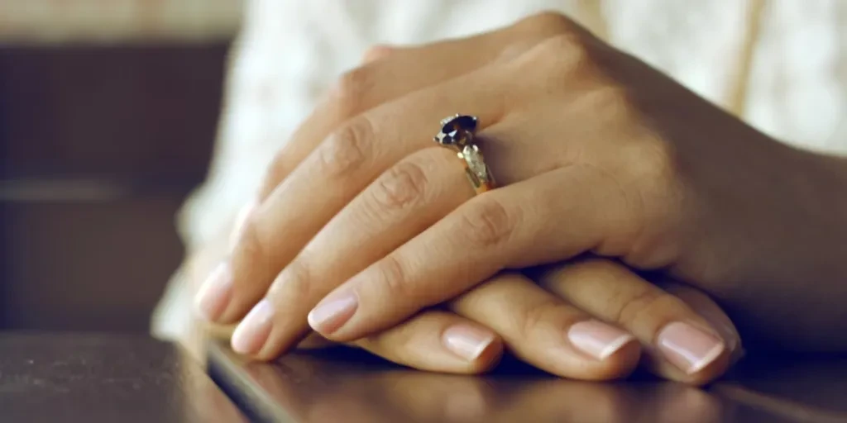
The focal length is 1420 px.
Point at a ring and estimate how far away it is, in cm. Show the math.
Location: (466, 149)
Endpoints: (450, 116), (487, 190)
Size in pixels = sqrt((487 - 450)^2 + (190 - 116)^2) = 83 px
True size ≈ 1.9 cm
Depth = focal length * true size / size in pixels = 1420 * 1.9 / 83 = 32.5 cm
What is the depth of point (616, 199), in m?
0.315
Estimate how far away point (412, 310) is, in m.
0.312
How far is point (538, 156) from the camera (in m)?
0.326
